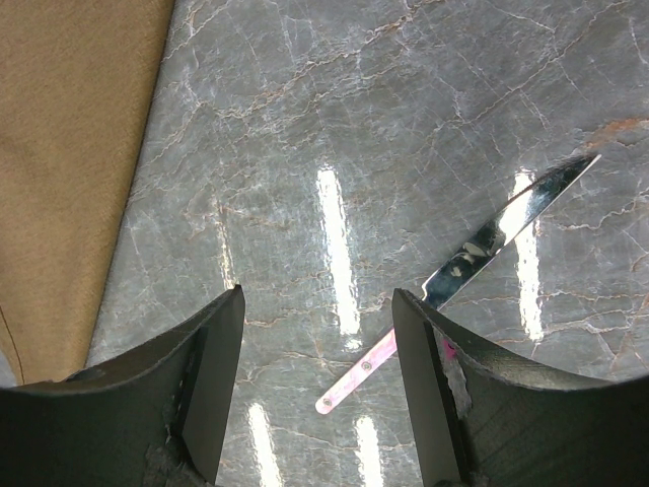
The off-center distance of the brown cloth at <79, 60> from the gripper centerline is 7.0 inches to the left.
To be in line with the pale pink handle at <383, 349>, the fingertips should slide 1.7 inches to the right.
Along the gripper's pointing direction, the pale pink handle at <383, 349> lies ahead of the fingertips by 1.4 inches.
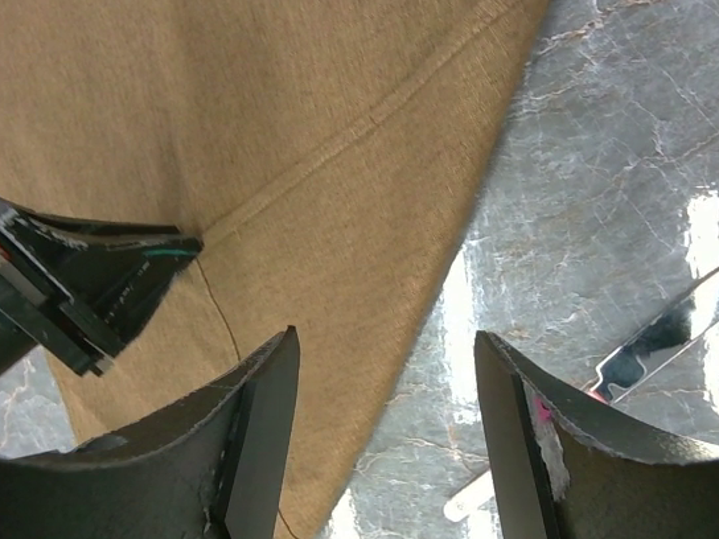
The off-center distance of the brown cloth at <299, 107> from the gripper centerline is 1.9 inches to the left.
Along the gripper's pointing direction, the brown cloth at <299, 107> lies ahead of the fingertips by 6.6 inches.
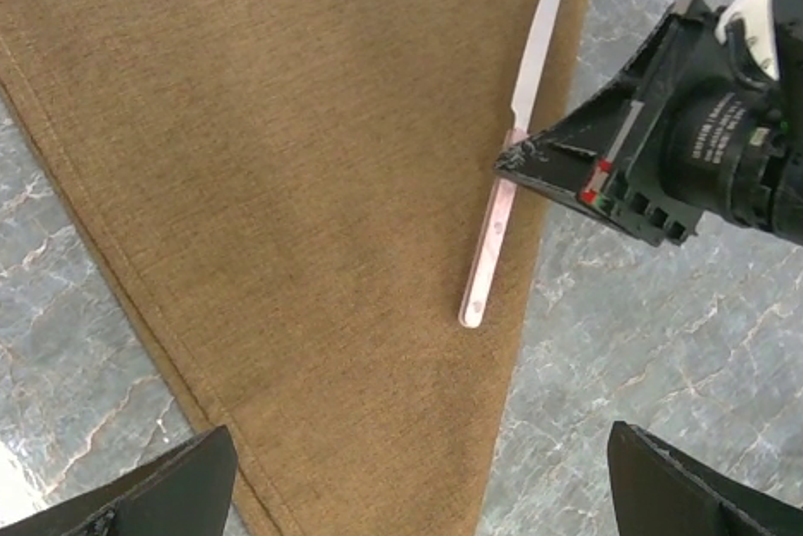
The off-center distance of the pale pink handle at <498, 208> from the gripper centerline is 1.7 inches to the right.
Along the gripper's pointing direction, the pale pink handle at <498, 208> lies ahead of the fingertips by 9.3 inches.
